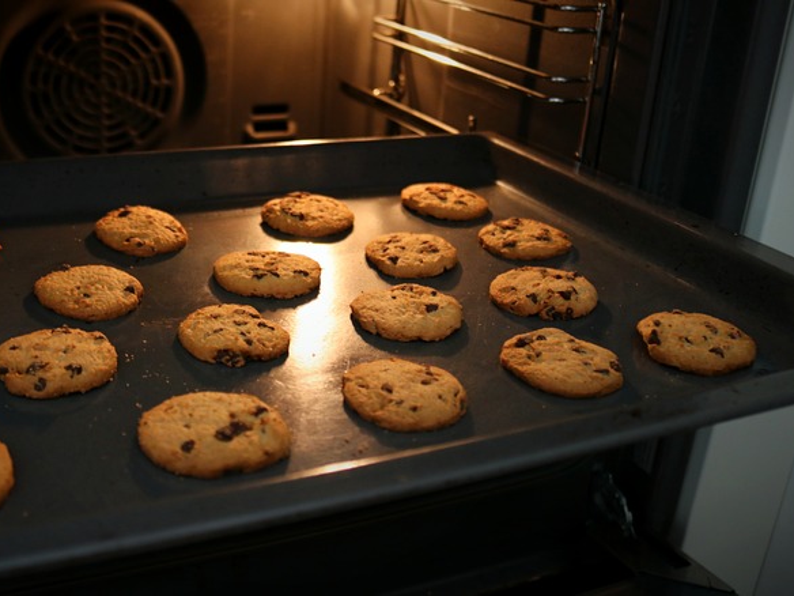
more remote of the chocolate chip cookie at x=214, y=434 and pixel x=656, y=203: pixel x=656, y=203
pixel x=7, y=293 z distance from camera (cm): 73.9
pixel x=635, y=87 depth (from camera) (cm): 76.4
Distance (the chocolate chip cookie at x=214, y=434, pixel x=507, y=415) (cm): 13.6
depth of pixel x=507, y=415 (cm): 64.3
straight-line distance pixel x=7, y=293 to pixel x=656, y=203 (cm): 34.9
